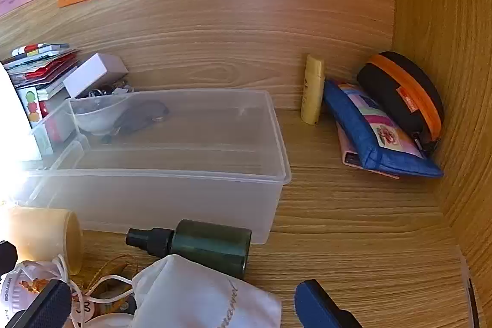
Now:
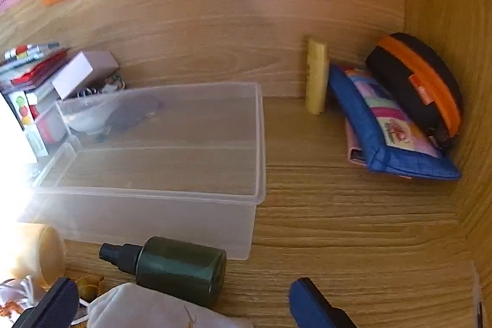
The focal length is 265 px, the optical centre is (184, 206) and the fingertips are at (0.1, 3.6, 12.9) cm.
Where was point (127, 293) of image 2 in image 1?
[176, 262]
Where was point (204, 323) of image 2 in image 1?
[245, 292]
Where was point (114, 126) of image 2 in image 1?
[122, 128]
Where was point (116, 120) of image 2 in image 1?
[124, 122]
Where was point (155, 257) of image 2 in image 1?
[185, 238]
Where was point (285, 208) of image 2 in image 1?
[293, 201]
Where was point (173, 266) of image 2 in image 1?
[204, 245]
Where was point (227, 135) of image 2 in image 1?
[235, 138]
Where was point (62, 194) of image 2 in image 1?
[83, 176]
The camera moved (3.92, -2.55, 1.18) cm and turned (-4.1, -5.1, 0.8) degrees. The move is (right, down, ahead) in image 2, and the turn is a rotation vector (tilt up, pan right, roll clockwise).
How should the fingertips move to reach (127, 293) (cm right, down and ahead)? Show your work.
Same point in image 1: (176, 262)
Lens distortion: small
With the camera's turn undone = (176, 262) rotated by (4.1, 5.1, -0.8) degrees = (200, 242)
Disparity in x = 200 - 127 = 73 px
Pixels from centre = 200 - 184 = 16 px
Depth = (focal length * move right - pixels from centre * move ahead) / disparity = (265 * 3.92 - 16 * 1.18) / 73 = (1038.8 - 18.88) / 73 = 1019.92 / 73 = 14.0 cm
Right of the camera ≈ -3.2 cm
Down from the camera ≈ 4.9 cm
From the fingertips = (right, down, depth) - fingertips = (-3.2, 4.9, 14.0) - (0.1, 3.6, 12.9) = (-3.3, 1.3, 1.1) cm
Would closing now pinch that exact spot? maybe
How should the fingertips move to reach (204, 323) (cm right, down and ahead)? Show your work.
Same point in image 1: (245, 292)
Lens distortion: small
With the camera's turn undone = (245, 292) rotated by (4.1, 5.1, -0.8) degrees = (270, 272)
Disparity in x = 270 - 204 = 66 px
Pixels from centre = 270 - 184 = 86 px
Depth = (focal length * move right - pixels from centre * move ahead) / disparity = (265 * 3.92 - 86 * 1.18) / 66 = (1038.8 - 101.48) / 66 = 937.32 / 66 = 14.2 cm
Right of the camera ≈ 1.2 cm
Down from the camera ≈ 6.7 cm
From the fingertips = (right, down, depth) - fingertips = (1.2, 6.7, 14.2) - (0.1, 3.6, 12.9) = (1.1, 3.1, 1.3) cm
Would closing now pinch that exact spot? no
